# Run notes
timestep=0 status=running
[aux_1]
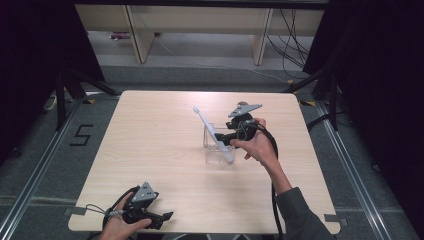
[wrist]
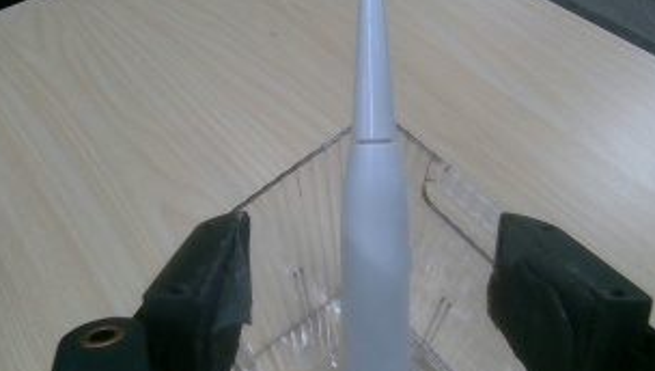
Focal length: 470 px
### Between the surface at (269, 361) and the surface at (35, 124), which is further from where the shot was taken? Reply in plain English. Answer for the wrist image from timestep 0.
Looks like the surface at (35, 124).

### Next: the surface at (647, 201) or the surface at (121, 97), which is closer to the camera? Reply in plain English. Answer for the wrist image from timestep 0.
The surface at (647, 201) is closer.

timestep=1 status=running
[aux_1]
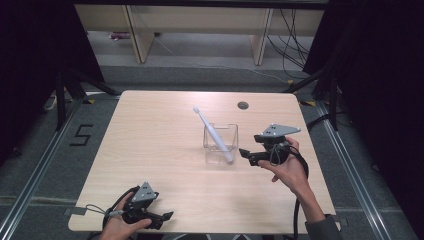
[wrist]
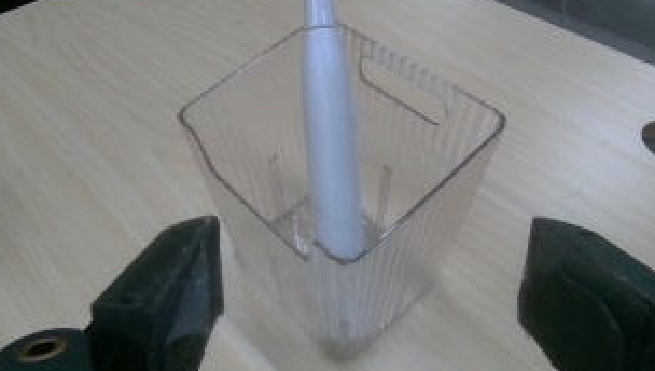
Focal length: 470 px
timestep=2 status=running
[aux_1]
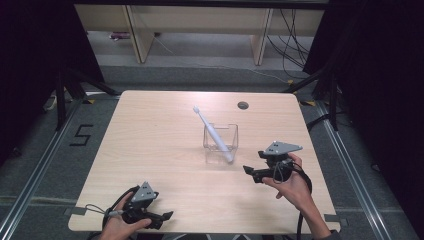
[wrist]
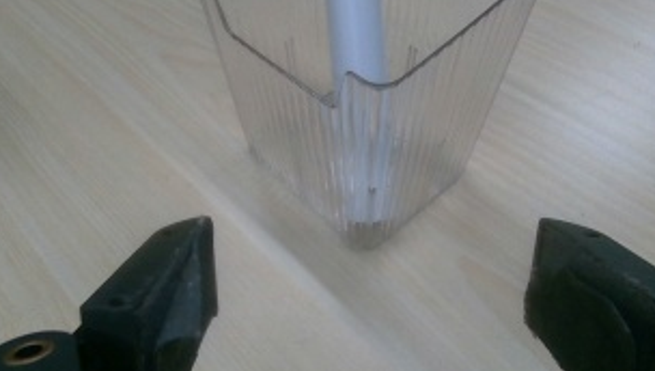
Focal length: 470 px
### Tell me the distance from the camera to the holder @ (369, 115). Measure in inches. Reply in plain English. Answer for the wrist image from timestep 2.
It's roughly 6.0 inches from the lens.

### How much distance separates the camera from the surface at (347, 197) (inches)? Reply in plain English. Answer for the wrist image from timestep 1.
Maybe 8.7 inches.

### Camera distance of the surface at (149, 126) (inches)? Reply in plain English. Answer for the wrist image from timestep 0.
It's roughly 13.1 inches from the lens.

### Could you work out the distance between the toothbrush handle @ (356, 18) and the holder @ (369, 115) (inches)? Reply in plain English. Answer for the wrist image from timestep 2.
About 2.8 inches apart.

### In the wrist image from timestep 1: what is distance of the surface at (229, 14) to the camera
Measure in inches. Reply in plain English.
It's roughly 18.5 inches from the lens.

